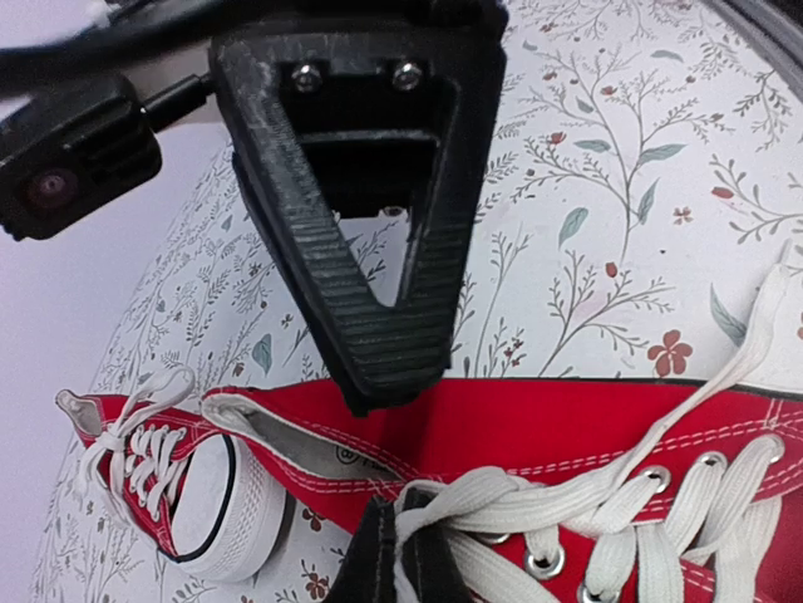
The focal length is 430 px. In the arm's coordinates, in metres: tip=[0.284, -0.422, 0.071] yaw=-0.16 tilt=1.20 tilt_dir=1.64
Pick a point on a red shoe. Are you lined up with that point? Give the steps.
Red shoe: at (180, 480)
Where the gripper would land, going straight down: (490, 536)
Gap right in the picture ≈ -0.143 m
Gap up in the picture ≈ 0.025 m
Picture right, in the arm's axes = (cos(yaw), sin(yaw)) = (cos(-0.16), sin(-0.16)) = (0.987, -0.159)
Picture up, in the arm's axes = (-sin(yaw), cos(yaw)) = (0.159, 0.987)
Move = gap right × picture right + gap up × picture up = -0.143 × (0.987, -0.159) + 0.025 × (0.159, 0.987) = (-0.137, 0.047) m
New position = tip + move = (0.284, -0.422) + (-0.137, 0.047) = (0.147, -0.375) m
Length of the move = √((-0.137)² + 0.047²) = 0.145 m
Lined up (within 0.02 m)? 0.145 ≥ 0.02, so no
